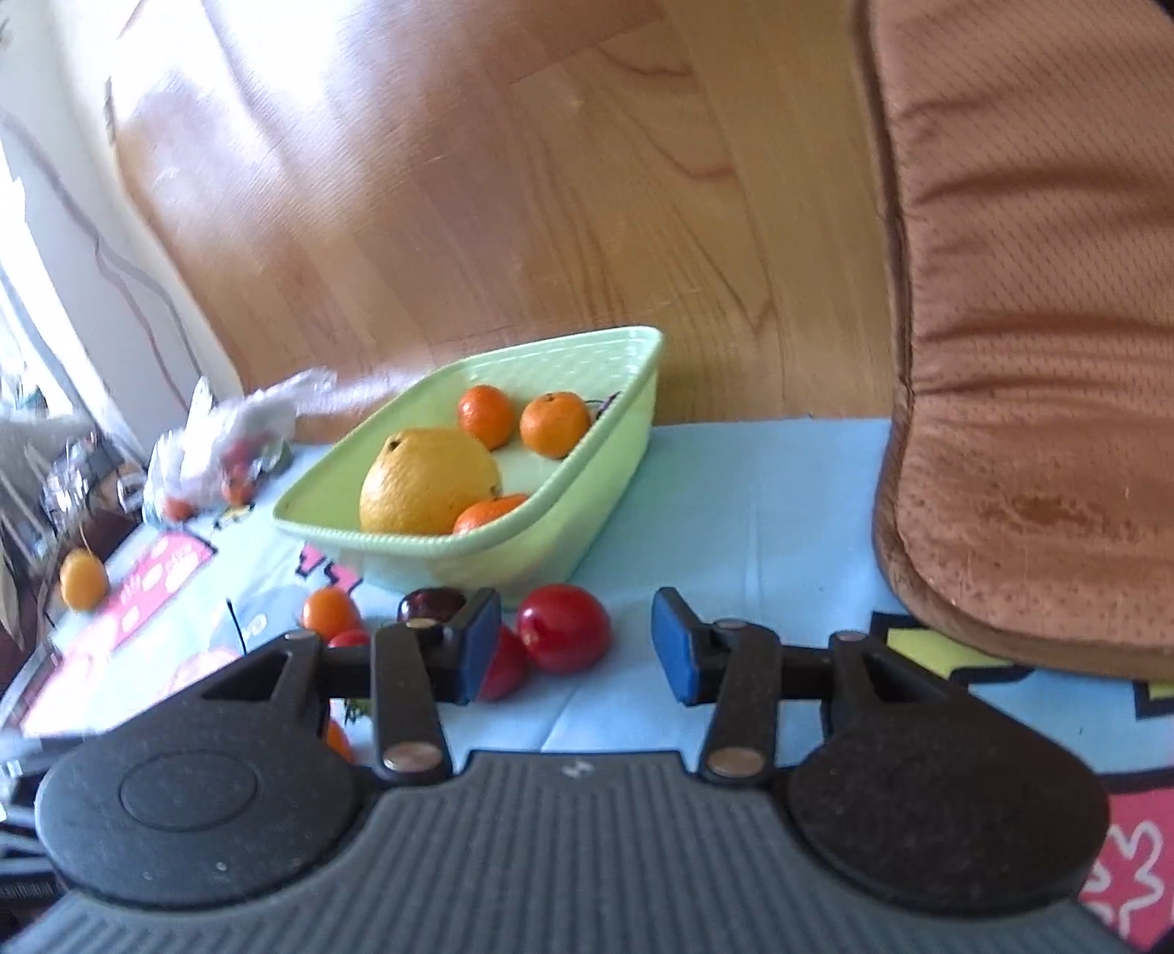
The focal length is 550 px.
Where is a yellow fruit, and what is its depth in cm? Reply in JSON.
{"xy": [425, 475], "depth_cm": 21.0}
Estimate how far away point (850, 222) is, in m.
0.204
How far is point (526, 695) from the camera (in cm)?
16.3
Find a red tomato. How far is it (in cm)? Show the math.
Location: (564, 627)
Edges: (541, 587), (586, 667)
Apparent span = sqrt((586 - 541)**2 + (667 - 587)**2) = 92 px
True span ~ 2.9 cm
Distance from the camera = focal length * true span / apparent span = 550 * 2.9 / 92 = 17.3 cm
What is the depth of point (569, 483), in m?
0.173
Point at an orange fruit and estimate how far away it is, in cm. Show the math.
Location: (556, 422)
Edges: (530, 450), (576, 395)
Apparent span = sqrt((576 - 530)**2 + (450 - 395)**2) = 72 px
True span ~ 3.6 cm
Distance from the camera = focal length * true span / apparent span = 550 * 3.6 / 72 = 27.5 cm
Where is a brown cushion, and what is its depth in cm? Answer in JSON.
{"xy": [1004, 538], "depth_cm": 12.7}
